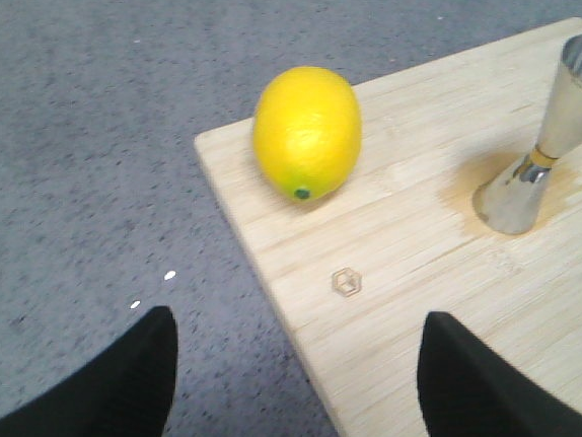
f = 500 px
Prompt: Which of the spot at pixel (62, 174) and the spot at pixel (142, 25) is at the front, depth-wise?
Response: the spot at pixel (62, 174)

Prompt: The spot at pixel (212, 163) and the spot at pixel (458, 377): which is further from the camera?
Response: the spot at pixel (212, 163)

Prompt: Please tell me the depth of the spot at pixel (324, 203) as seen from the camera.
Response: about 12.2 in

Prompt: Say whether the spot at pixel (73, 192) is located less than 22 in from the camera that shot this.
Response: yes

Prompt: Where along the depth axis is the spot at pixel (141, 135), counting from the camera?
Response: about 13.8 in

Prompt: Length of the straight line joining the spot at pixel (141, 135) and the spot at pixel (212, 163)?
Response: about 2.6 in

